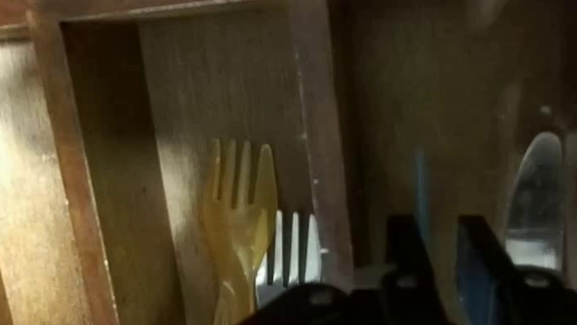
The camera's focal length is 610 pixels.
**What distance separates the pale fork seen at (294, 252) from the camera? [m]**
about 0.195 m

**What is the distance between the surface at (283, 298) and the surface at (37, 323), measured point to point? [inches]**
about 6.0 in

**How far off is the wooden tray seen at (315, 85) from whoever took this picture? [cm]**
about 14.3 cm

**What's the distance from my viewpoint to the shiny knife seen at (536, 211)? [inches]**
about 6.4 in

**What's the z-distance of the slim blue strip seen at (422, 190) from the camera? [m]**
about 0.173 m

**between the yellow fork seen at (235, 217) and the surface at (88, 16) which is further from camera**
the yellow fork seen at (235, 217)

